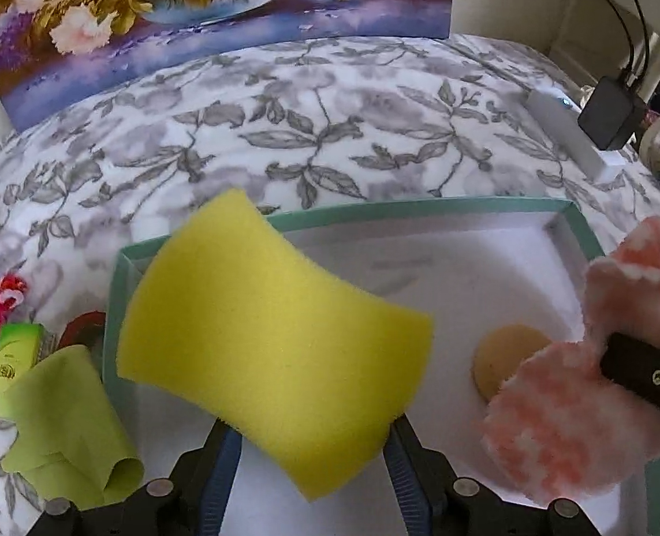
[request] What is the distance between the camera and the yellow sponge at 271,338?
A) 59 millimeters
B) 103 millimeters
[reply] B)
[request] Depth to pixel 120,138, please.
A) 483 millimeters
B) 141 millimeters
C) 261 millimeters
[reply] C)
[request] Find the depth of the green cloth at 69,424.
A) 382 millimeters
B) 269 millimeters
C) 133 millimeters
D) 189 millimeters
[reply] C)
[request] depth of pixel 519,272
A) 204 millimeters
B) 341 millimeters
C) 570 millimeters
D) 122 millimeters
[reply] A)
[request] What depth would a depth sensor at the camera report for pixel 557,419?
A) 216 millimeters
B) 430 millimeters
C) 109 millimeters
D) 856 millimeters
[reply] C)
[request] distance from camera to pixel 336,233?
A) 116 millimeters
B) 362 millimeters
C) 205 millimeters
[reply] C)
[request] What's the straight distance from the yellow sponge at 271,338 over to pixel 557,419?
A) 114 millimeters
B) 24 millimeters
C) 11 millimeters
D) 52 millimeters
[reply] A)
